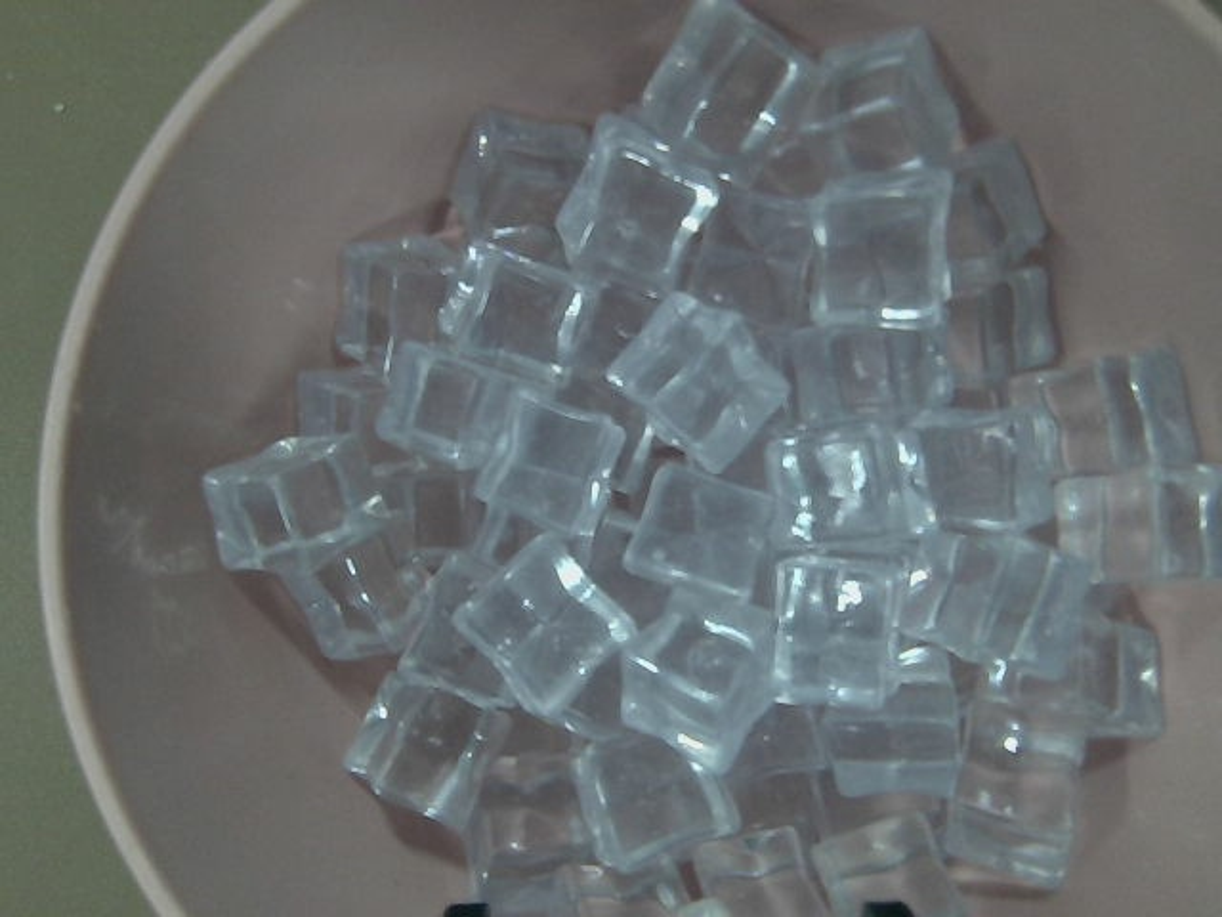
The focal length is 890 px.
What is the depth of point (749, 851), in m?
0.17
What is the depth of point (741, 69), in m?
0.16
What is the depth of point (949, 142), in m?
0.16
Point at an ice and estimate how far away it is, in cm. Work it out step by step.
Position in the image: (694, 367)
Endpoints: (644, 328), (760, 428)
Size in pixels = √((760 - 644)² + (428 - 328)²) = 153 px
True size ≈ 2.8 cm
Depth = focal length · true size / size in pixels = 890 · 2.8 / 153 = 16.3 cm
